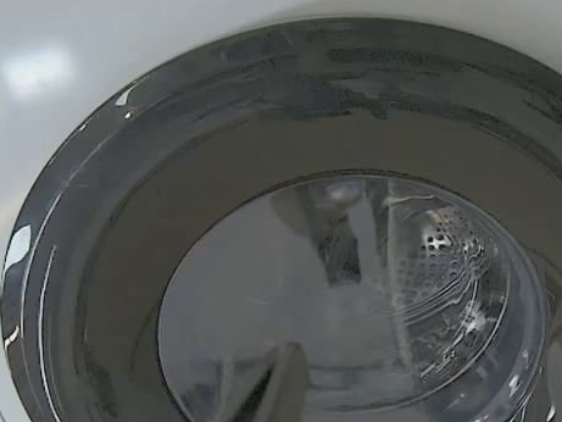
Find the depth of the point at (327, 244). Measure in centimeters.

Estimated at 49.6 cm.

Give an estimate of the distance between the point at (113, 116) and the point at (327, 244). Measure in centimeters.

roughly 18.0 cm

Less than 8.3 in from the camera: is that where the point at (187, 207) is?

No

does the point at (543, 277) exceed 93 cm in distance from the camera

No

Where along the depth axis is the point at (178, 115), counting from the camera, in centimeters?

40.3 cm.

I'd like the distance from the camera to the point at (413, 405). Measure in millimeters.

550 mm.

